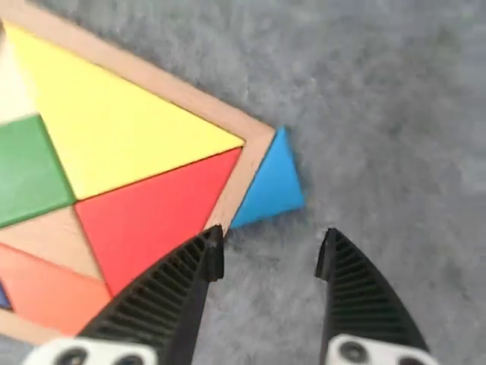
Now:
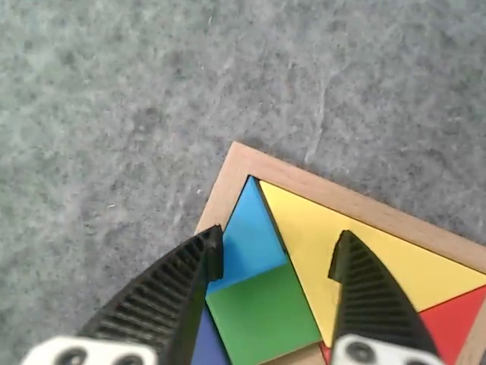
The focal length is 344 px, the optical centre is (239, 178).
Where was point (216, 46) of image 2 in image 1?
out of view
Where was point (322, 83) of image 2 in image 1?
out of view
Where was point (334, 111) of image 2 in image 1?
out of view
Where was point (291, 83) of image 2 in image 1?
out of view
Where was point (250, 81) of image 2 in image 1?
out of view
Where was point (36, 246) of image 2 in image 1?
out of view
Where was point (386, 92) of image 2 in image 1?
out of view
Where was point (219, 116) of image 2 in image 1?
out of view
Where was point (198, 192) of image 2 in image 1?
out of view
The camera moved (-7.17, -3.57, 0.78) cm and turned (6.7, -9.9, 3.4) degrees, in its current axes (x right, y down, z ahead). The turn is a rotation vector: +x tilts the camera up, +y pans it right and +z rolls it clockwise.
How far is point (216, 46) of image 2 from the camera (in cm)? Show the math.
Same point in image 1: out of view, so can't triangulate
Depth ≈ 14.3 cm
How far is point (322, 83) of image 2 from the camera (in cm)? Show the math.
Same point in image 1: out of view, so can't triangulate
Depth ≈ 14.3 cm
